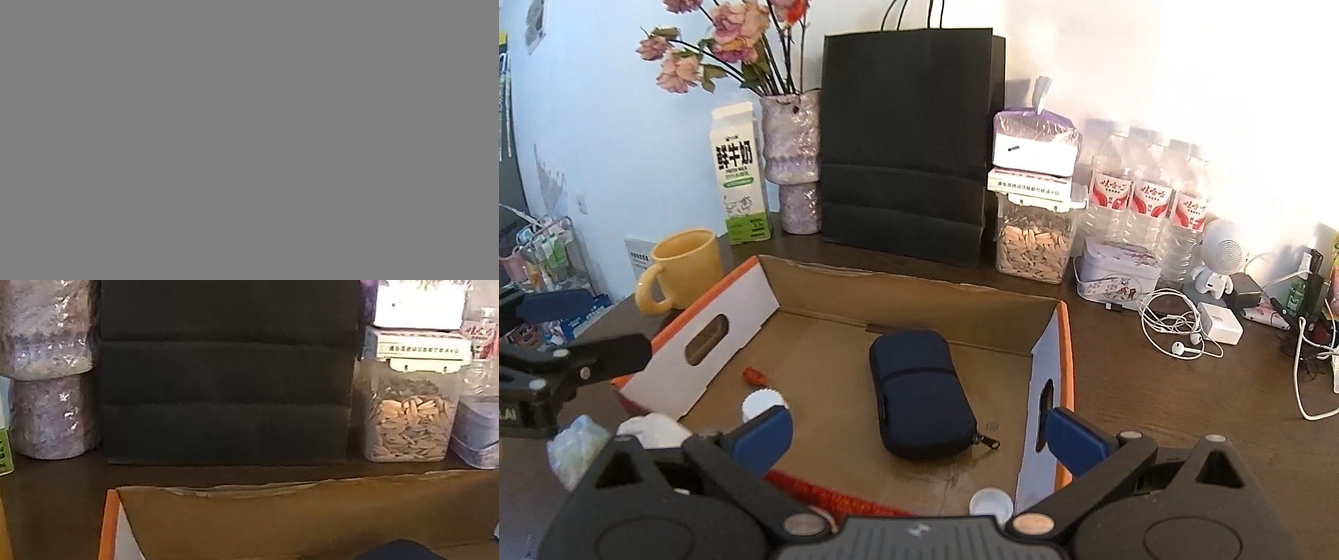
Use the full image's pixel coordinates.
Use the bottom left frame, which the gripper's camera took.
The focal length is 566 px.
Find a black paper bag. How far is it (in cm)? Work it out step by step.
Location: (233, 302)
Edges: (100, 299), (362, 308)
Apparent span = sqrt((362 - 100)^2 + (308 - 299)^2) = 262 px
Physical span ≈ 25.7 cm
Distance = focal length * physical span / apparent span = 566 * 25.7 / 262 = 55.5 cm
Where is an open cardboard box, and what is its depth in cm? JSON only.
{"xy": [320, 535], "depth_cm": 42.2}
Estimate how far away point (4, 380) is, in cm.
55.8
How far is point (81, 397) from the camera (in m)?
0.568
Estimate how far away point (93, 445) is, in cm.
59.6
